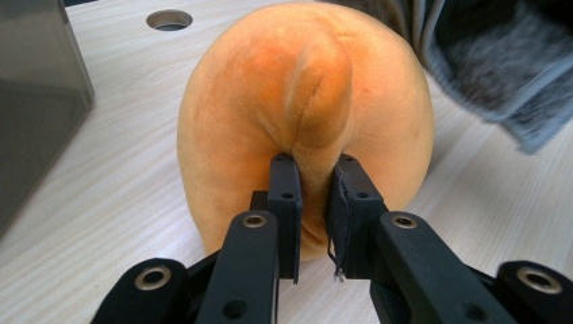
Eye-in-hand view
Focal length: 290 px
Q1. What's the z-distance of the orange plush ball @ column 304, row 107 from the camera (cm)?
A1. roughly 8.5 cm

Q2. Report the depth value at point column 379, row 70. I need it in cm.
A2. roughly 9.6 cm

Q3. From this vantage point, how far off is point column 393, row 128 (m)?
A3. roughly 0.102 m

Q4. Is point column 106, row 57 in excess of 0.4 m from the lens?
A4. no

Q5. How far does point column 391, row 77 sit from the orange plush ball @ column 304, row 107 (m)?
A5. roughly 0.035 m

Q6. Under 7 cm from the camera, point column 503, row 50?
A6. no

